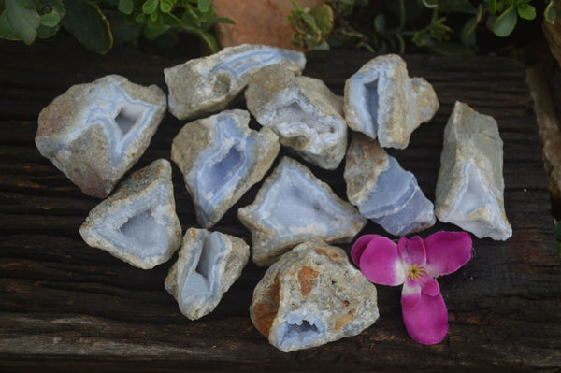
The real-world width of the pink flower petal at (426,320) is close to 22 mm.
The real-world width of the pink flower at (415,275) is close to 60 mm.
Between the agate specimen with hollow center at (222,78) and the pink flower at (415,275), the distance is 142 mm.
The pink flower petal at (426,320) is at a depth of 445 mm.
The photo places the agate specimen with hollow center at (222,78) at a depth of 461 mm.
